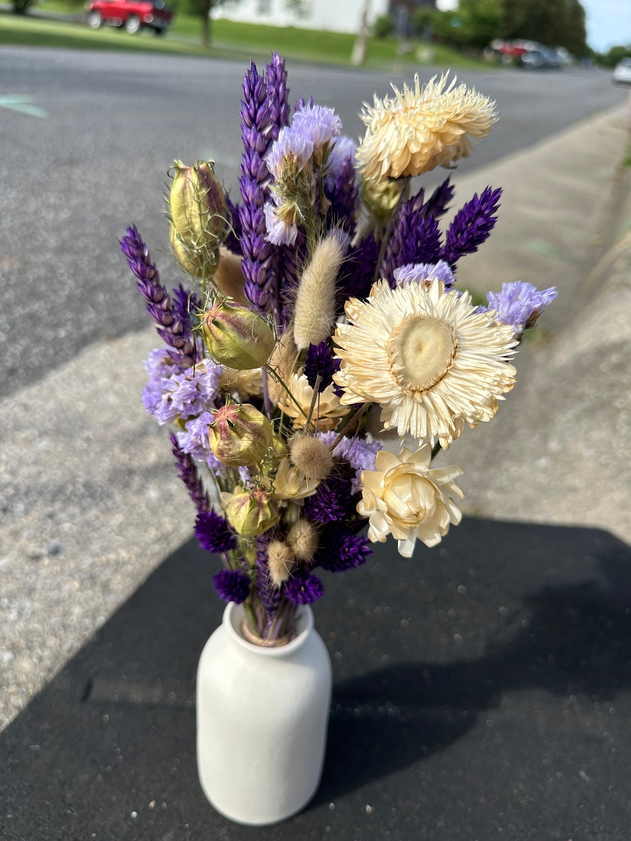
Question: Which object, the green nigella pod seen at 197,207 or the matte white vase seen at 261,721, has the longer longest side?
Answer: the matte white vase

Question: Which is at a greater distance from the camera, the cream strawflower seen at 424,359 or the matte white vase seen at 261,721?
Answer: the matte white vase

Question: width of the green nigella pod seen at 197,207?
Answer: 2.3 cm

Question: Does a 4 cm opening suffice to grasp the cream strawflower seen at 424,359 across its width?
Answer: no

Question: is the matte white vase seen at 261,721 over 5.7 cm wide
Answer: yes

Question: Quick check: how far is the dried flower bouquet seen at 323,336 from the matte white vase seen at 261,721?
Answer: 23.7 cm

